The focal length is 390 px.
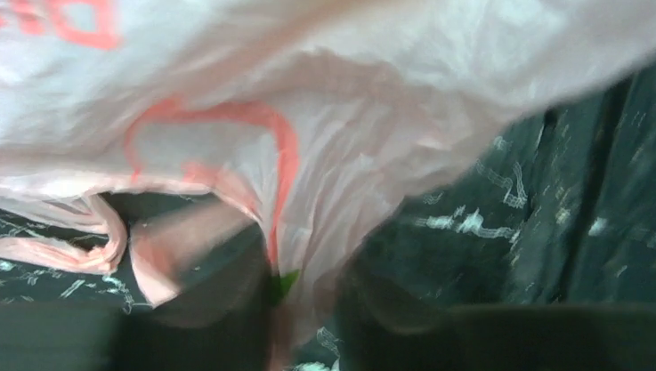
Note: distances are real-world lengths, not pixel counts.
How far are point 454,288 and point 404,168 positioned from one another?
0.254 feet

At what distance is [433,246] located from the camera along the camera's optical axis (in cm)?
20.0

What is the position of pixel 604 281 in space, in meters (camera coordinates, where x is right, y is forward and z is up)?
(0.140, 0.199, -0.049)

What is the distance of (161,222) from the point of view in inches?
7.86

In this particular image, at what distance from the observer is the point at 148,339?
0.124 feet

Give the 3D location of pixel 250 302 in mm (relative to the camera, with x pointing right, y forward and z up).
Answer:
(-17, 82, -25)

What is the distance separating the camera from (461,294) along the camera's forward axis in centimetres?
20.3

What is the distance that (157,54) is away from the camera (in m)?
0.16

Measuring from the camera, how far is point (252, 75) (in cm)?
16.3

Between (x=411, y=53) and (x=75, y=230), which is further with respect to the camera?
(x=75, y=230)

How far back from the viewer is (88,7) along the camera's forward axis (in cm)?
16.4

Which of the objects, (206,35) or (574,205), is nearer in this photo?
(206,35)

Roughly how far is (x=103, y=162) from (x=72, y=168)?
0.02 m

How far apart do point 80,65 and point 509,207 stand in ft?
0.70

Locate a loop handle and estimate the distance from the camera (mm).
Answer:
(90, 247), 208 mm

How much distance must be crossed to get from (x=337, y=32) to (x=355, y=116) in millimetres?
35

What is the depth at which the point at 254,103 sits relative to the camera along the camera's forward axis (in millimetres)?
161

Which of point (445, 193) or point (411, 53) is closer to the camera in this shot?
point (411, 53)
